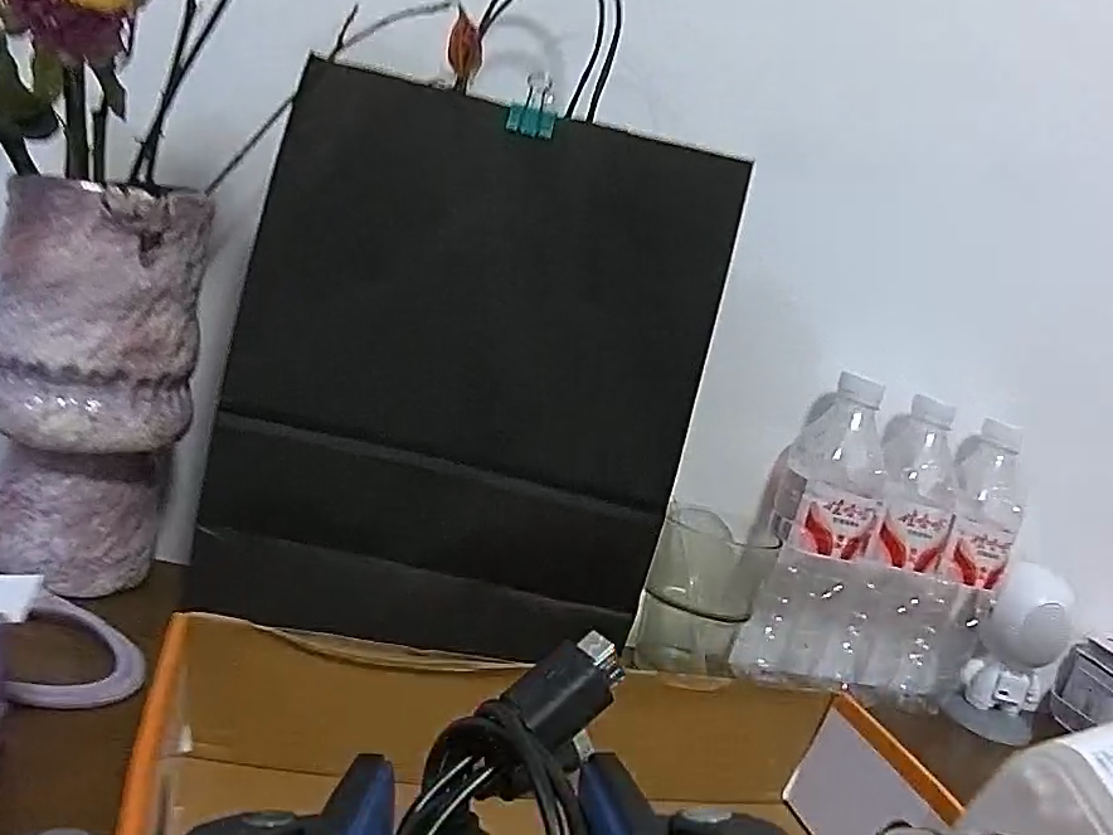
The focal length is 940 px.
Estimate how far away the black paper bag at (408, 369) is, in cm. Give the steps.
Actual span ≈ 24.6 cm
Edge pixels: (236, 328), (683, 435)
Apparent span = √((683 − 236)² + (435 − 328)²) = 460 px
Depth = focal length × actual span ÷ apparent span = 940 × 24.6 ÷ 460 = 50.3 cm
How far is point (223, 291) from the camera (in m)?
0.556
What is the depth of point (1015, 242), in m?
0.593
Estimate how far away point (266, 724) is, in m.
0.403
